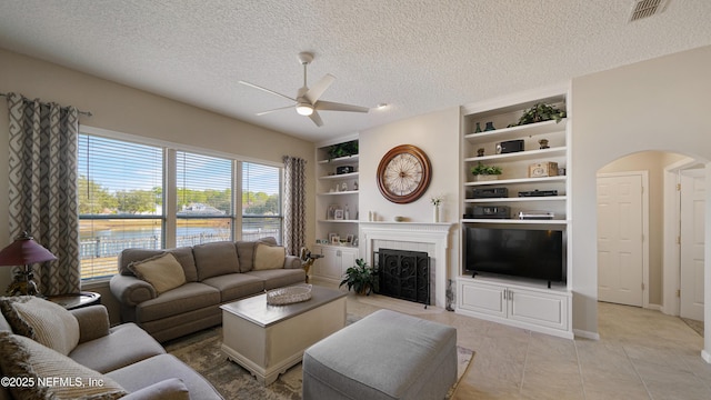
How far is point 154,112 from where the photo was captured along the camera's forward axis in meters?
3.52

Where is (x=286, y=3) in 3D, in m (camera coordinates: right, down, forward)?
(-0.50, -1.41, 1.95)

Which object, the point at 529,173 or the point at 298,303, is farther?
the point at 529,173

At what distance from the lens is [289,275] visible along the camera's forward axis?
393 cm

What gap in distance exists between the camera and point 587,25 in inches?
85.3

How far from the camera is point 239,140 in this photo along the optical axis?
4480 millimetres

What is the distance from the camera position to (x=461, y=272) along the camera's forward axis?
382 centimetres

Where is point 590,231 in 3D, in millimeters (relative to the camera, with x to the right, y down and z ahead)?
(2571, 346, 2975)

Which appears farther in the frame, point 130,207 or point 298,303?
point 130,207

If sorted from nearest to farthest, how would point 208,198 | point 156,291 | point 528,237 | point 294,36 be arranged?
point 294,36
point 156,291
point 528,237
point 208,198

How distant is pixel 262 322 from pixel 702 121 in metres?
4.29

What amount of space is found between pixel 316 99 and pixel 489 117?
9.23 ft

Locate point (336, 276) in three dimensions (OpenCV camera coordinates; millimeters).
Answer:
(-369, 1443, 5156)

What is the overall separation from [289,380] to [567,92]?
4.16 m

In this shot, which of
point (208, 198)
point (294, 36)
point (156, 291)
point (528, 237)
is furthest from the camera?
point (208, 198)

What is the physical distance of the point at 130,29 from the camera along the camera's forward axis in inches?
88.0

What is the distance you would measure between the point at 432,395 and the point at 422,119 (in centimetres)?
355

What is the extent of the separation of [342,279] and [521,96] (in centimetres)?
396

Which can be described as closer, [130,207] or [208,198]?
[130,207]

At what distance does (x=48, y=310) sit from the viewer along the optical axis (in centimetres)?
164

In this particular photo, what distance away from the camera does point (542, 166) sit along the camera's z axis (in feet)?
11.1

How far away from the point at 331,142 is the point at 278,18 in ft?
11.2

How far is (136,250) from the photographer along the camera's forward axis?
125 inches
